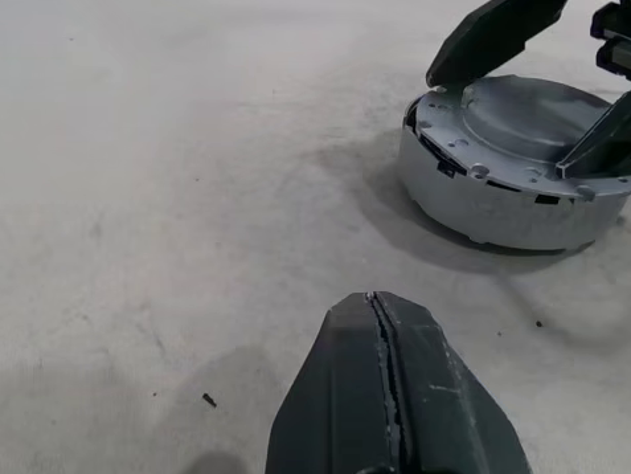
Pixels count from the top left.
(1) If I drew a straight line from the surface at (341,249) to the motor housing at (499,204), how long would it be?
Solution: 2.1 inches
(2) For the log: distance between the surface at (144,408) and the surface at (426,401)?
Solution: 3.3 inches
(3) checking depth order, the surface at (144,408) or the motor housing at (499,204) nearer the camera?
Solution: the surface at (144,408)
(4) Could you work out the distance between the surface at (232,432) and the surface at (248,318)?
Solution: 1.4 inches
